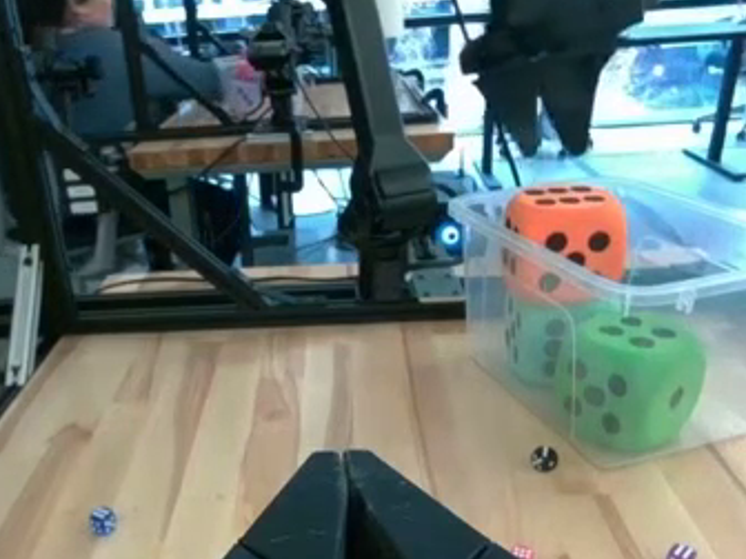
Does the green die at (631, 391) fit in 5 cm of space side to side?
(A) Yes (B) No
B
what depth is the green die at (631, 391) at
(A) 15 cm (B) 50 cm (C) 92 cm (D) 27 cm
B
